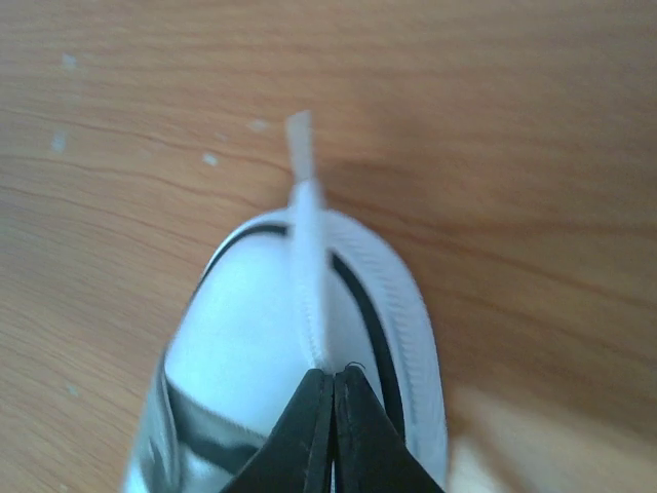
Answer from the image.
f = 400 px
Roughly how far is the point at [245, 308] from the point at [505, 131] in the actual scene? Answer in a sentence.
In the real scene, the point at [245, 308] and the point at [505, 131] are separated by 0.084 m, point to point.

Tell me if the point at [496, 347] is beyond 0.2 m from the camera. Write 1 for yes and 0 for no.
0

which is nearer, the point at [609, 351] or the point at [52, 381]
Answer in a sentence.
Comparing how far the point at [609, 351] and the point at [52, 381] are from the camera, the nearer is the point at [609, 351].

